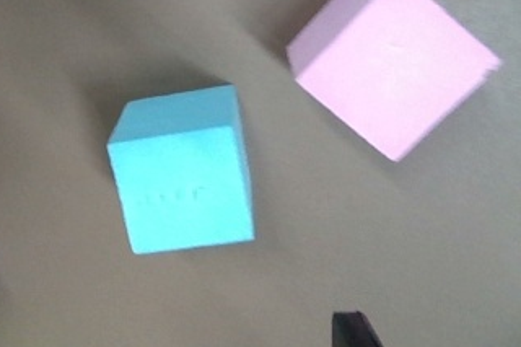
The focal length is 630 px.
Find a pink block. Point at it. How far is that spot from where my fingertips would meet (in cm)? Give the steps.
Where the fingertips would meet: pixel (147, 321), depth ≈ 16.4 cm
Pink block: pixel (383, 56), depth ≈ 26.6 cm
Forward = object depth - fingertip depth = 26.6 - 16.4 = 10.2 cm
Right of the fingertips ≈ 9.3 cm
Down from the fingertips ≈ -7.5 cm
Straight-line distance = √(forward² + right² + down²) = √(10.2² + 9.3² + (-7.5)²) = 15.7 cm
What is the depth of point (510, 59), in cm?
31.8
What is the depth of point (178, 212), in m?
0.29
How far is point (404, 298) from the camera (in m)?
0.36
